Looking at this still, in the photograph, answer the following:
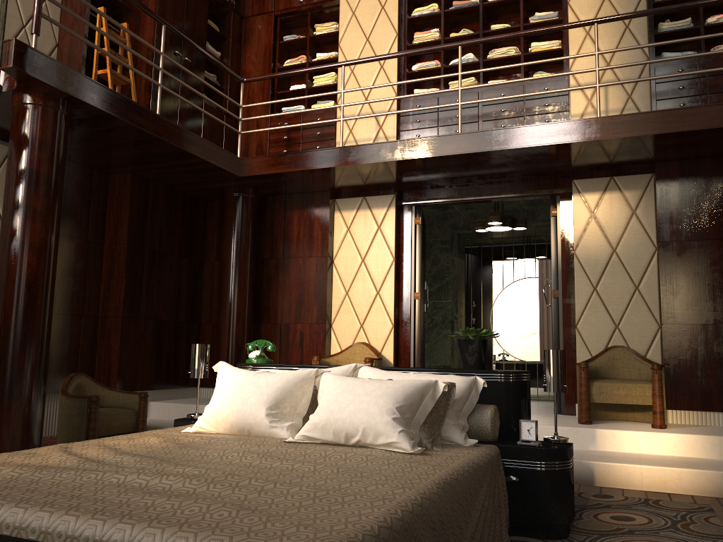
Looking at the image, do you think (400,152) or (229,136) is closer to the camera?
(400,152)

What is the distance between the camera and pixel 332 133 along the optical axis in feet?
19.6

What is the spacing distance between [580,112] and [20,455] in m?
4.60

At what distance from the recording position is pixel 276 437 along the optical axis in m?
2.43

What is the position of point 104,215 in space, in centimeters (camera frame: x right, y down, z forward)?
(-217, -47, 529)

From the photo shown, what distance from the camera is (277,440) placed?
2.39 metres

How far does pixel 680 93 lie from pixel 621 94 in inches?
16.9

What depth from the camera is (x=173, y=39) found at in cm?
553

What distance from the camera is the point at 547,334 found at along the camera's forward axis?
22.2 feet

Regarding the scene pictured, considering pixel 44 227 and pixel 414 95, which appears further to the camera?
pixel 414 95

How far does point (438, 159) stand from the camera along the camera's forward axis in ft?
15.7

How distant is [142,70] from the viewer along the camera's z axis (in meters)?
5.31

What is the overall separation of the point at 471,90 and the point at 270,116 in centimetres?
178

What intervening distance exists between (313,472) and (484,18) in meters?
5.00

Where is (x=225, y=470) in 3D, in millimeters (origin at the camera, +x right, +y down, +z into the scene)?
(-398, 584, 1833)

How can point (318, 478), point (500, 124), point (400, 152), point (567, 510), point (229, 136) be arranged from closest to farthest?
point (318, 478)
point (567, 510)
point (400, 152)
point (500, 124)
point (229, 136)

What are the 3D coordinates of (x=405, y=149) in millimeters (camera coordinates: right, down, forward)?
(338, -933, 4796)

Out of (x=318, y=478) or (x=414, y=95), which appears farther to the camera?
(x=414, y=95)

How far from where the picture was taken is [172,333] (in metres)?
5.68

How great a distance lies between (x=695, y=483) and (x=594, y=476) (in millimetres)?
511

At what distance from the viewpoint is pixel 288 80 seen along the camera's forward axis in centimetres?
659

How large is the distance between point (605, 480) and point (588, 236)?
6.67 ft

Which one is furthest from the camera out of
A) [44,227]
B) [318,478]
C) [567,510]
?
[44,227]
